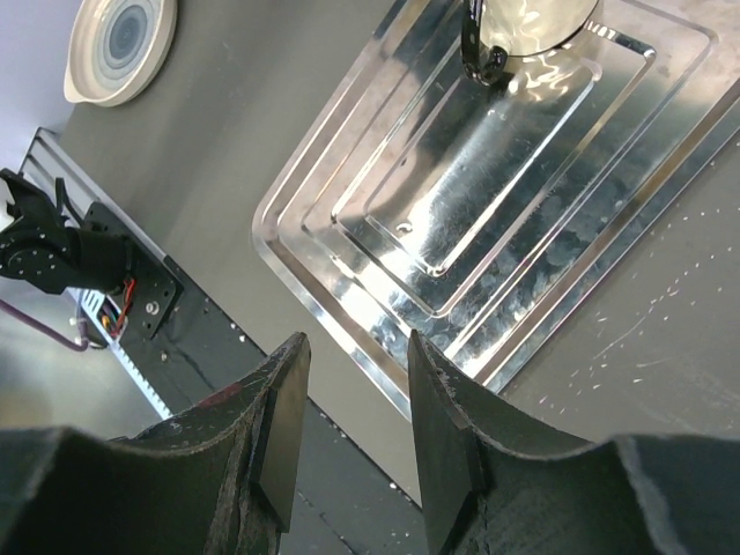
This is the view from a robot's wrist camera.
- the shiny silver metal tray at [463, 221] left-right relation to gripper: Right
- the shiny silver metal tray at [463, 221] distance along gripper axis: 16.3 centimeters
